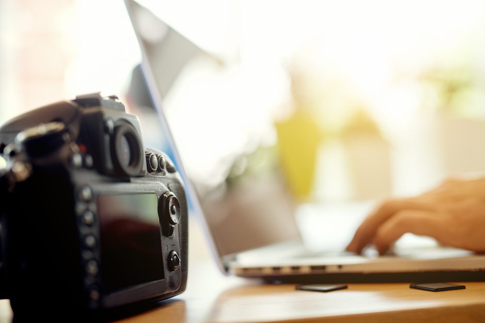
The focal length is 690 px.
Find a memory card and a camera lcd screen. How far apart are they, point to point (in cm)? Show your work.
Memory card: pixel (437, 286), depth ≈ 41.3 cm
Camera lcd screen: pixel (129, 240), depth ≈ 37.3 cm
Gap across the image ≈ 18.0 cm
Depth gap = 41.3 - 37.3 = 4.0 cm
Total distance = √(gap across the image² + depth gap²) = √(18.0² + 4.0²) = 18.4 cm
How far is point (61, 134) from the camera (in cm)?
34.9
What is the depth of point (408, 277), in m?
0.462
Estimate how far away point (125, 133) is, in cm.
37.7
